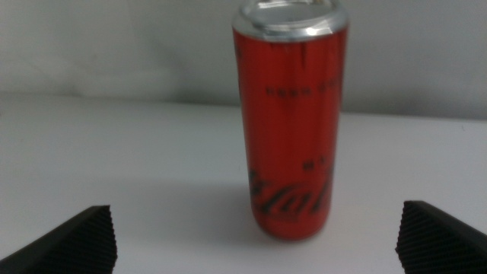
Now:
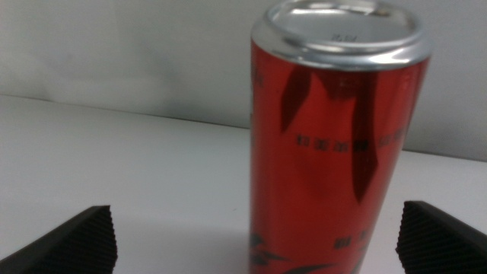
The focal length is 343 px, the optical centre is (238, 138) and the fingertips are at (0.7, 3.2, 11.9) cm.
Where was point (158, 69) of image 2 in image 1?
[168, 61]
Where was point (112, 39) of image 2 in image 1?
[129, 39]
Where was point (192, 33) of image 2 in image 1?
[194, 29]
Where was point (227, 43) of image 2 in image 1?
[223, 35]
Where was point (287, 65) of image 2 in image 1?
[256, 43]
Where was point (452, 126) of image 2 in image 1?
[418, 93]
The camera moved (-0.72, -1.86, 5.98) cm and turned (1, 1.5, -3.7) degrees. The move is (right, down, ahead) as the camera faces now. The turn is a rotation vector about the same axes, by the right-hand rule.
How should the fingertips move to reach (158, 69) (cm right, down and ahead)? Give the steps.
In image 1: (168, 61)
Lens distortion: small
Corrected for the turn = (168, 61) rotated by (-1, -1.5, 3.7) degrees = (164, 62)
Shift in y = 62 - 69 = -7 px, too small to triangulate
Depth ≈ 31.4 cm
Right of the camera = (x - centre x) · depth / focal length = (158 - 238) · 31.4 / 343 = -7.3 cm
Down from the camera = (y - centre y) · depth / focal length = (69 - 138) · 31.4 / 343 = -6.3 cm
From the fingertips = (right, down, depth) - fingertips = (-7.3, -6.3, 31.4) - (0.7, 3.2, 11.9) = (-8.0, -9.5, 19.5) cm
If I closed now, would that point be between the fingertips? no
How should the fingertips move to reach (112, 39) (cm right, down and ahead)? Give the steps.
In image 1: (129, 39)
Lens distortion: small
Corrected for the turn = (129, 39) rotated by (-1, -1.5, 3.7) degrees = (126, 38)
Shift in x = 126 - 112 = 14 px
Pixels from centre = 126 - 238 = -112 px
Depth = (focal length · move right - pixels from centre · move ahead) / shift = (343 · (-0.72) - (-112) · 5.98) / 14 = (-246.96 - (-669.76)) / 14 = 422.8 / 14 = 30.2 cm
Right of the camera = (x - centre x) · depth / focal length = (112 - 238) · 30.2 / 343 = -11.1 cm
Down from the camera = (y - centre y) · depth / focal length = (39 - 138) · 30.2 / 343 = -8.7 cm
From the fingertips = (right, down, depth) - fingertips = (-11.1, -8.7, 30.2) - (0.7, 3.2, 11.9) = (-11.8, -11.9, 18.3) cm
If I closed now, would that point be between the fingertips? no
